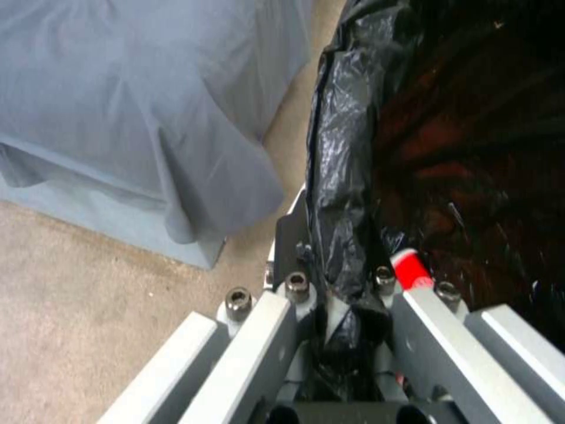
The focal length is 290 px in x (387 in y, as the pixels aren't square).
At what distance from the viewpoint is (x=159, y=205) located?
1.176 ft

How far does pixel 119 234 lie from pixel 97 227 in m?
0.06

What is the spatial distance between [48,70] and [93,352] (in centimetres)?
33.2

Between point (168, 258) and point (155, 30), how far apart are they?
304mm

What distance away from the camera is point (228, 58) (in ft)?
1.04

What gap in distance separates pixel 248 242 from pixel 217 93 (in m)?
0.25

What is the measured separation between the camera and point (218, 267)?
0.50 metres

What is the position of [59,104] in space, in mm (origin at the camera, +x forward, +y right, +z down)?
(285, -225, -85)

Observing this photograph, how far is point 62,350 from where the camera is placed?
1.526 feet

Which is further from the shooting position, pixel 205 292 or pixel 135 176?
pixel 205 292

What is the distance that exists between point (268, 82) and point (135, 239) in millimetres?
308

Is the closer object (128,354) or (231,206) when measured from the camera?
(231,206)

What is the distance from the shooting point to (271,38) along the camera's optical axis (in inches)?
16.07

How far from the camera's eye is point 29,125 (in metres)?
0.30

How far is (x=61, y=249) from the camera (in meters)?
0.55

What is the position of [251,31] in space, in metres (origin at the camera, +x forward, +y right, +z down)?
(0.353, -0.040, -0.171)

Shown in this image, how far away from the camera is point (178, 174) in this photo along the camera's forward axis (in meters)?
0.31

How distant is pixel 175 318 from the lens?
1.538 ft

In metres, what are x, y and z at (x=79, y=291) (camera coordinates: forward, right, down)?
(0.508, -0.364, 0.100)

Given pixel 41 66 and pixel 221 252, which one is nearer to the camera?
pixel 41 66

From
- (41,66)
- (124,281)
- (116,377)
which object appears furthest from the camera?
(124,281)

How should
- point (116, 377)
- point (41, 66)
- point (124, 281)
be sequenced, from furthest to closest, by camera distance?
point (124, 281)
point (116, 377)
point (41, 66)

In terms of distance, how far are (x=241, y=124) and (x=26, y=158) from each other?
0.25 metres
